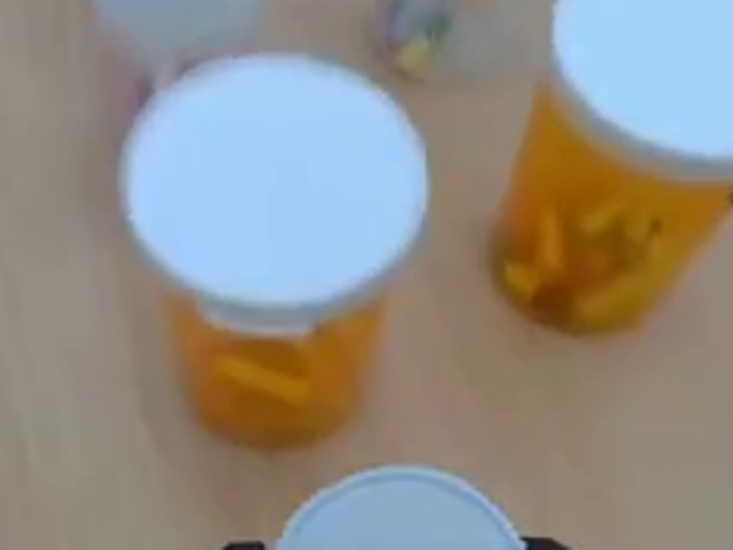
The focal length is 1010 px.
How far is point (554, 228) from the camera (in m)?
0.19
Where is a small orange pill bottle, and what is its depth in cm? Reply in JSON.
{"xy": [687, 88], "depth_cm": 15.5}
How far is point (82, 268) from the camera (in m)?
0.22
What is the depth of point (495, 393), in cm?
20.7
